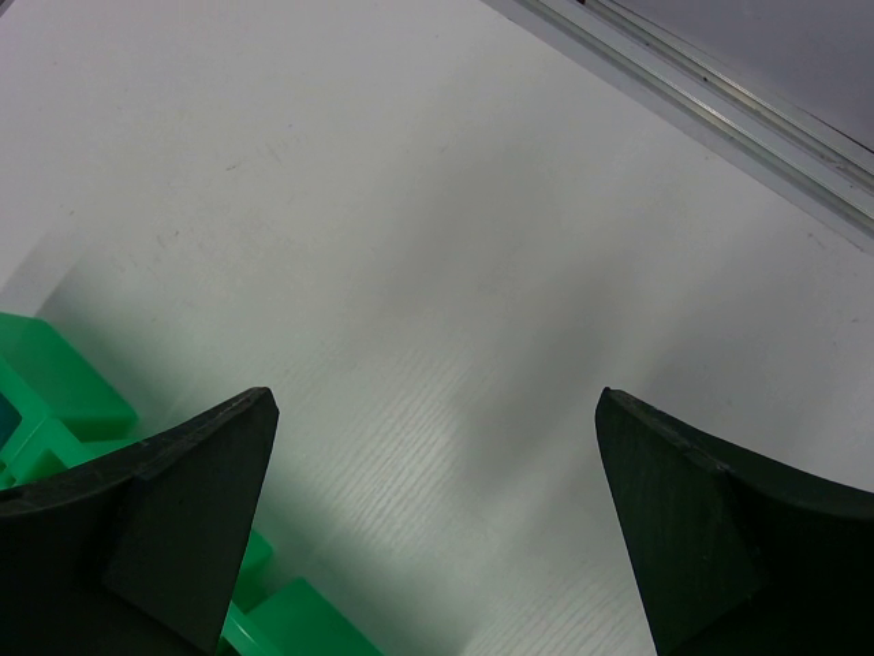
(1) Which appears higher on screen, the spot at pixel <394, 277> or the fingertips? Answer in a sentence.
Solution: The spot at pixel <394, 277> is higher in the shot.
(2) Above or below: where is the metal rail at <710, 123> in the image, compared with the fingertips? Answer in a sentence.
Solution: In the image, the metal rail at <710, 123> is above the fingertips.
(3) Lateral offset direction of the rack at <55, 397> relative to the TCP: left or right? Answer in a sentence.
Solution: For the rack at <55, 397>, it's left.
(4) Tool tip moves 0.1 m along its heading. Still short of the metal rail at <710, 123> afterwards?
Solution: Yes.
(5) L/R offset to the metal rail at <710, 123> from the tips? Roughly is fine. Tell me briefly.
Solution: Roughly 0.16 m right for the metal rail at <710, 123>.
